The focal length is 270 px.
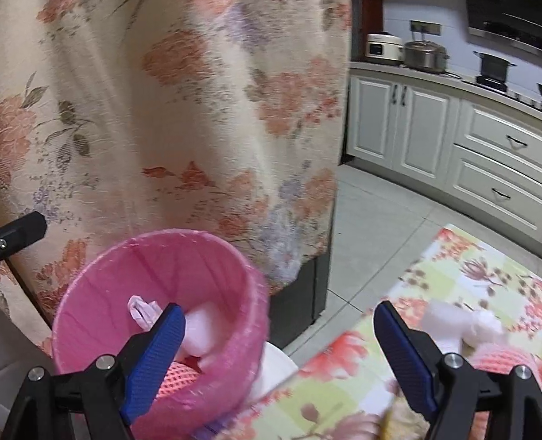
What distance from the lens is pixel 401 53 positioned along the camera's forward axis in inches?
56.04

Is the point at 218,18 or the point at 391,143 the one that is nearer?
the point at 218,18

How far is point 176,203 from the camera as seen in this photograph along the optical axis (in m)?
0.37

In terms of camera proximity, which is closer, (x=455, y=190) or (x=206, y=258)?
(x=206, y=258)

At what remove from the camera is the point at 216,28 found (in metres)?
0.26

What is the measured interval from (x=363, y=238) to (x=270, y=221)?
99.3 centimetres

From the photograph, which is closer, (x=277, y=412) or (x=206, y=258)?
(x=277, y=412)

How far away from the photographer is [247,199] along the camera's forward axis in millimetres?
399

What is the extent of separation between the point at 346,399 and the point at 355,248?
1.12 m

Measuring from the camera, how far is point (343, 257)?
4.082ft

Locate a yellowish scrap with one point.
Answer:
[398,430]

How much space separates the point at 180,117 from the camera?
0.983 ft

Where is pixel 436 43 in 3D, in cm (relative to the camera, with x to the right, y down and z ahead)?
(119.2, -132.1, 141.4)

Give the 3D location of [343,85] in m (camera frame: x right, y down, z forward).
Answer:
(0.142, -0.270, 0.485)

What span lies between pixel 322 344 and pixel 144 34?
98.3 cm

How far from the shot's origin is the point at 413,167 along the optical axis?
1573 mm

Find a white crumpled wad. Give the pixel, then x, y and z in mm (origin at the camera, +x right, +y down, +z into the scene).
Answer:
(458, 320), at (185, 97, 209)

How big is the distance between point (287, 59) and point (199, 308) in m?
0.40

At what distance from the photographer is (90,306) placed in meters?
0.28
